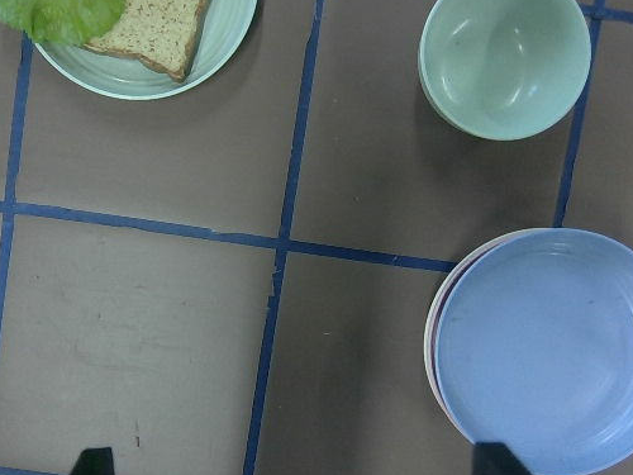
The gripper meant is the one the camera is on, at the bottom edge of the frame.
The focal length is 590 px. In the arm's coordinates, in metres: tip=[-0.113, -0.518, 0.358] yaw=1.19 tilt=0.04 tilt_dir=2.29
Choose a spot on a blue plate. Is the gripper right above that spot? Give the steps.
Blue plate: at (539, 350)
Where the gripper would land: (250, 284)
Offset right in the picture ≈ 0.260 m
Offset up in the picture ≈ -0.063 m
Picture right, in the arm's axes = (cos(yaw), sin(yaw)) = (cos(1.19), sin(1.19)) = (0.372, 0.928)
Picture up, in the arm's axes = (-sin(yaw), cos(yaw)) = (-0.928, 0.372)
Move = offset right · picture right + offset up · picture up = 0.260 · (0.372, 0.928) + (-0.063) · (-0.928, 0.372) = (0.155, 0.218) m
Goal = tip + move = (-0.113, -0.518) + (0.155, 0.218) = (0.042, -0.300) m
Distance to move = √(0.155² + 0.218²) = 0.267 m
Lined up (within 0.02 m)? 0.267 ≥ 0.02, so no
